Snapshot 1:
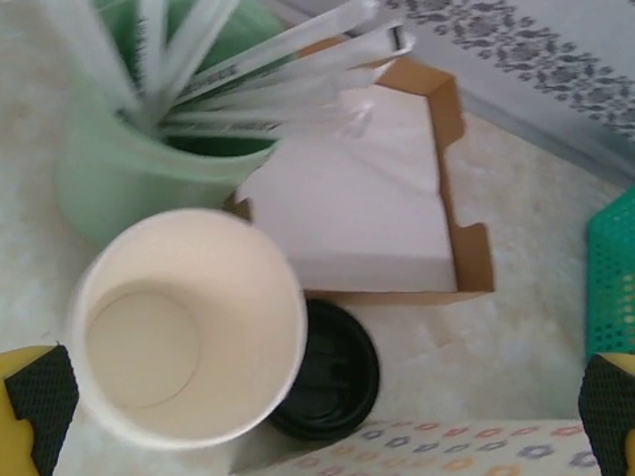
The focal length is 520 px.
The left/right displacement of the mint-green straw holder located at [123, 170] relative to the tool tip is 9.3 centimeters left.
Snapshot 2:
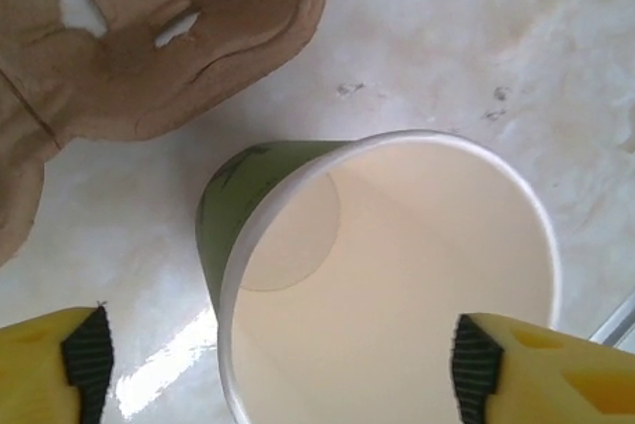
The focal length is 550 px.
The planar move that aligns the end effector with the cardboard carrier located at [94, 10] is 6.9 centimeters left and 2.7 centimeters up.
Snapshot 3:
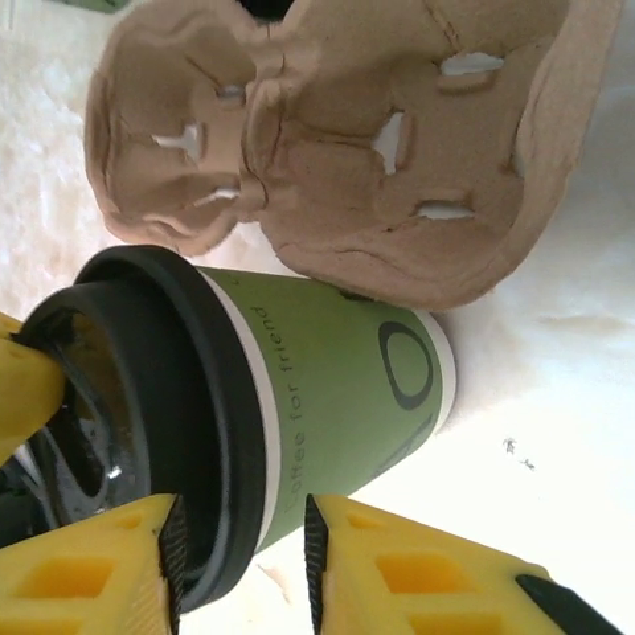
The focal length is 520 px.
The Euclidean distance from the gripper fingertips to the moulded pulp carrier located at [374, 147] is 15.3 centimeters.
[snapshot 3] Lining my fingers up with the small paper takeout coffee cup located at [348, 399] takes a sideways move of 2.5 centimeters right.
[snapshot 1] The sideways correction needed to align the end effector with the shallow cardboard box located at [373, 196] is 3.8 centimeters right.
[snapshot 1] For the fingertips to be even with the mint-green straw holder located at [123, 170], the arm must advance 14.4 centimeters.
